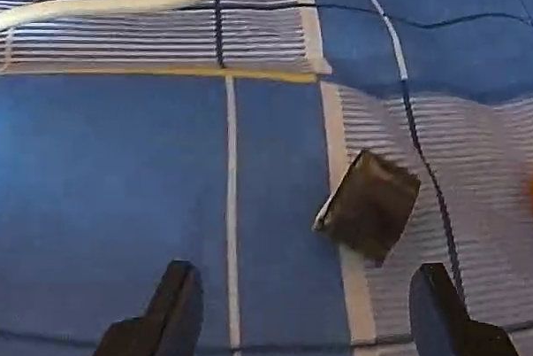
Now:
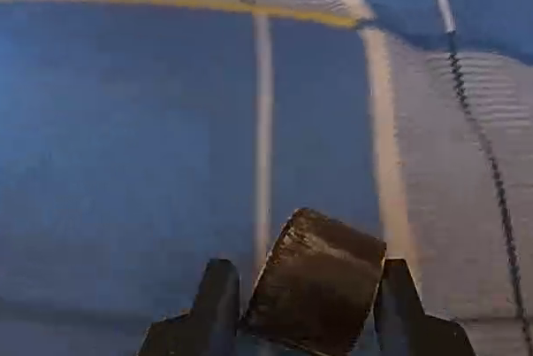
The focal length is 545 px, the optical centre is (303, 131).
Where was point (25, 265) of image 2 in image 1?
[38, 301]
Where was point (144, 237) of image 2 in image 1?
[136, 275]
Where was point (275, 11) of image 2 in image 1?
[243, 72]
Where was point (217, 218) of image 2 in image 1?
[196, 257]
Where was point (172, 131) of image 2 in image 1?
[156, 185]
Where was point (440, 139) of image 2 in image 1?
hidden
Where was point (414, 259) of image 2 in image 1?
[368, 285]
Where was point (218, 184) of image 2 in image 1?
[197, 228]
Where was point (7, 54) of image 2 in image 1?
[14, 124]
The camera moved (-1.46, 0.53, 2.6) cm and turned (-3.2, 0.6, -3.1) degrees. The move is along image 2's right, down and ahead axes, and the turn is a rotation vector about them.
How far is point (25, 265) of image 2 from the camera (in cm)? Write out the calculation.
In image 1: (38, 301)
Lens distortion: too large to triangulate
Depth by eye ≈ 12.1 cm
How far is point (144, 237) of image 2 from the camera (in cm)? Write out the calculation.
In image 1: (136, 275)
Lens distortion: too large to triangulate
Depth by eye ≈ 13.4 cm
